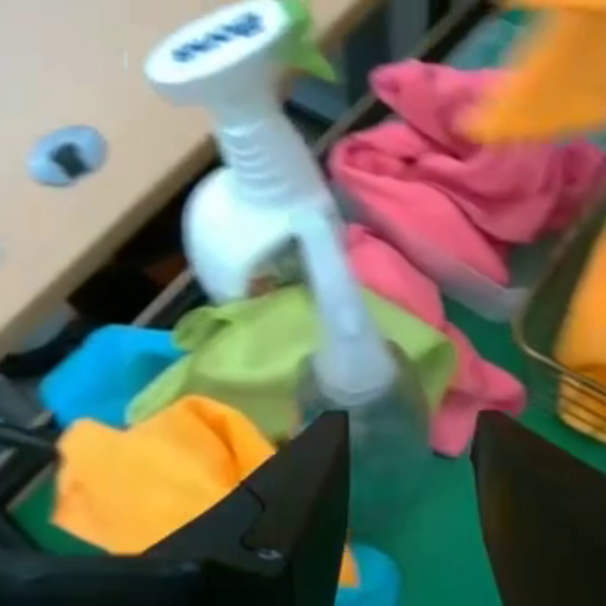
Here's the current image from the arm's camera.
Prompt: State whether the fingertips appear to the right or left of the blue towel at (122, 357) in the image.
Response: right

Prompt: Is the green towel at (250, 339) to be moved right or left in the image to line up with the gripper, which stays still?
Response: right

